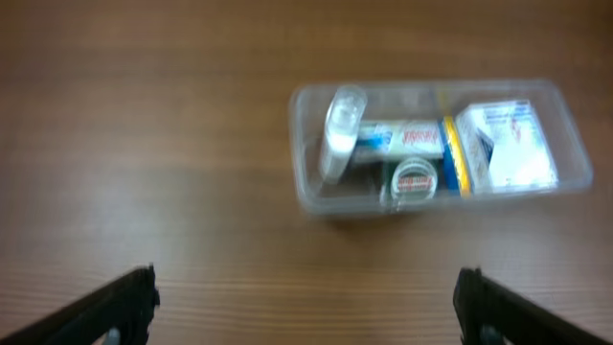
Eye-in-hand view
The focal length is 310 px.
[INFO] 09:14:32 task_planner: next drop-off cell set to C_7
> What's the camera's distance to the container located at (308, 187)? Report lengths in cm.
40
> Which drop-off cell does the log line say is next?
The next drop-off cell is C_7.
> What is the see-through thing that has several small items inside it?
A clear plastic bin
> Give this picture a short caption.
Small items on a wooden surface
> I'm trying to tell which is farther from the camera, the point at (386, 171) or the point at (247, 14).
point at (247, 14)
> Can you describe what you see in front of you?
I see a clear plastic bin on a brown wooden surface, holding several small items packed together. The dark tips of my gripper show at the bottom corners, and the picture is rather blurry.
